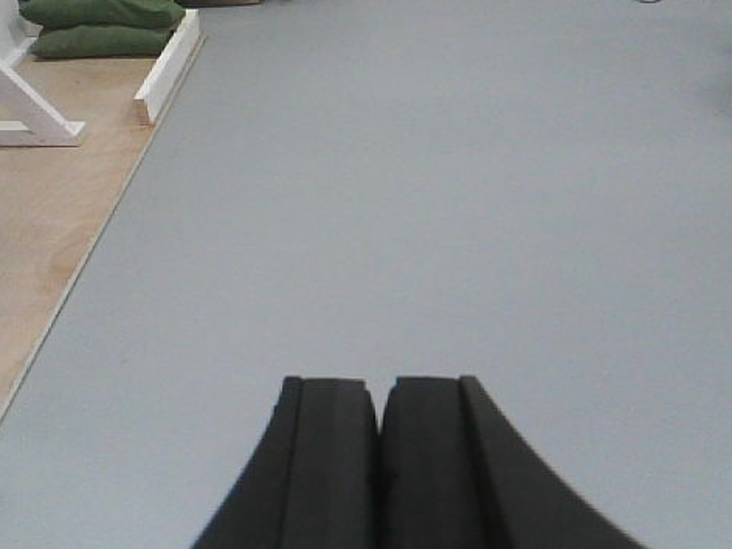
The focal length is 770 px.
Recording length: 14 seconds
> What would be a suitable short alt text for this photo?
Dark gripper over a bare grey floor
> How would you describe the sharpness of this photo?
The photo looks somewhat soft, with little fine detail.
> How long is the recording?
14 seconds
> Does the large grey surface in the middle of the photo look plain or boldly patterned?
Plain
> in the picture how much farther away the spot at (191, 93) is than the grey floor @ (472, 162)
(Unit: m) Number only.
0.35
